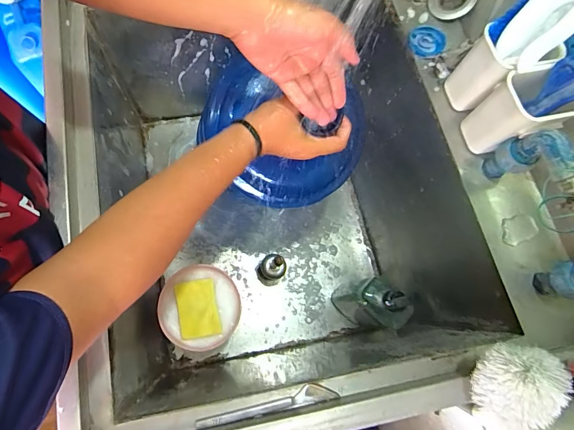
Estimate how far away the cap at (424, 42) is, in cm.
57.6
